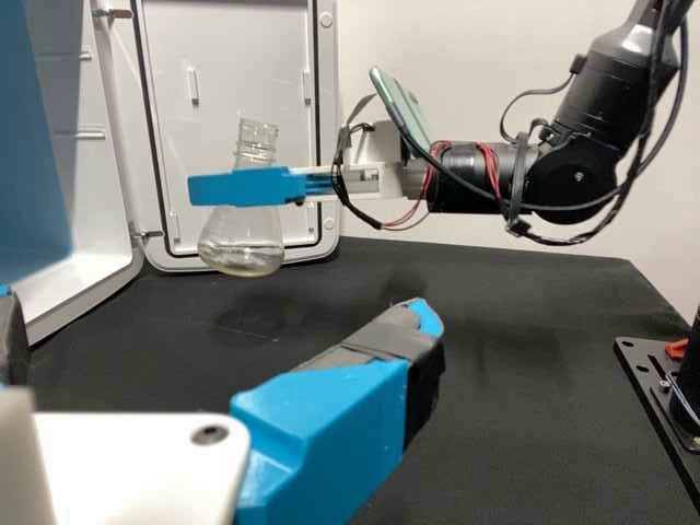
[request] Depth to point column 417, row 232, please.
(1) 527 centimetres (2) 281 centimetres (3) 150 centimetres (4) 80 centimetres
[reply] 4
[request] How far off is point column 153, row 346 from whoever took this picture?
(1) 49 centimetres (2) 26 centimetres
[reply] 1
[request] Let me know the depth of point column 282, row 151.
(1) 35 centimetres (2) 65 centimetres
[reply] 2
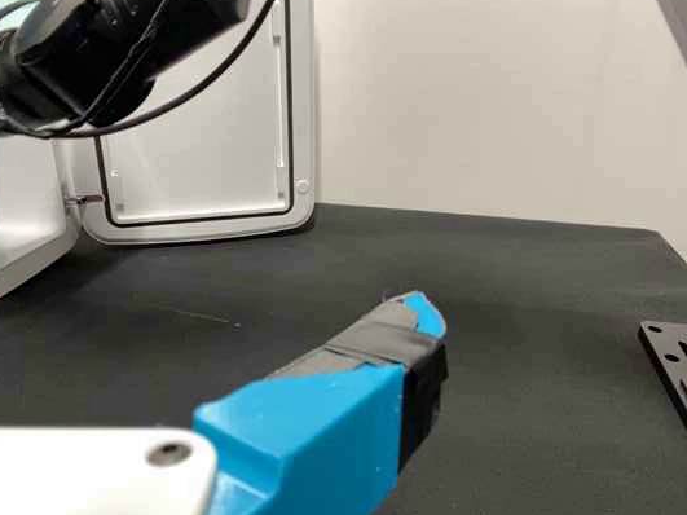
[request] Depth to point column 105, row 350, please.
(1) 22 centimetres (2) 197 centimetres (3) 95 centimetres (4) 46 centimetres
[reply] 4
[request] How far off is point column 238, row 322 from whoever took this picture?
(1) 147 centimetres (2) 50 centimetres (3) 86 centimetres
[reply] 2
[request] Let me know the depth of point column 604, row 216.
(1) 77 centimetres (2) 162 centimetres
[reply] 1
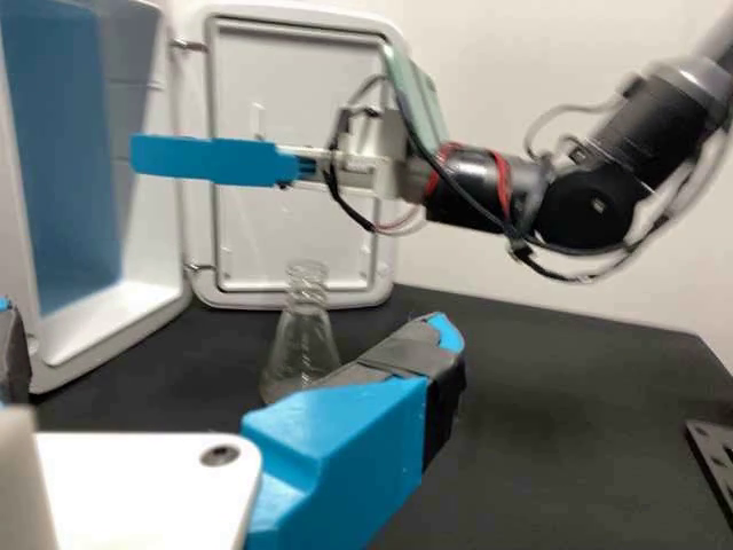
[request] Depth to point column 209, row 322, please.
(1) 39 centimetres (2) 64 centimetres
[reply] 2
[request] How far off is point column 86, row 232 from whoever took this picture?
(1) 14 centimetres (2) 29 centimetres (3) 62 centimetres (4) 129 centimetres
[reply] 3
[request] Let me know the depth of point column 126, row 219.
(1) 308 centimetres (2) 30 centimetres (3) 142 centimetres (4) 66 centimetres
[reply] 4
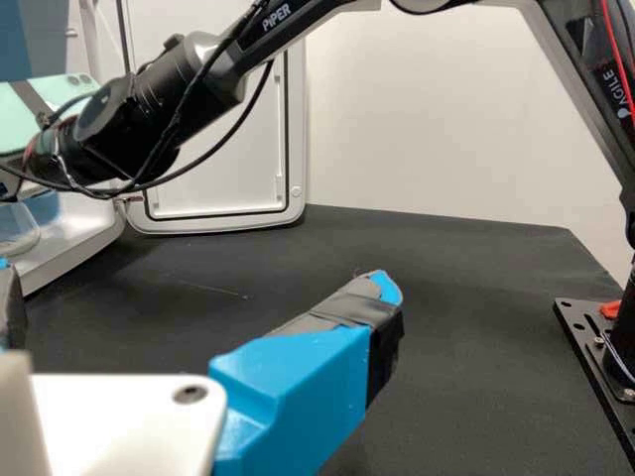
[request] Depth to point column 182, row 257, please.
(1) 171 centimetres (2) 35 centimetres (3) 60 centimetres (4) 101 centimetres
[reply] 3
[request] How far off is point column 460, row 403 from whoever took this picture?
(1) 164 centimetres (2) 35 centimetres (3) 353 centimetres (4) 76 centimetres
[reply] 2
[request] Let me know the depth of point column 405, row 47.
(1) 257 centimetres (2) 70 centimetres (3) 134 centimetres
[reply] 2
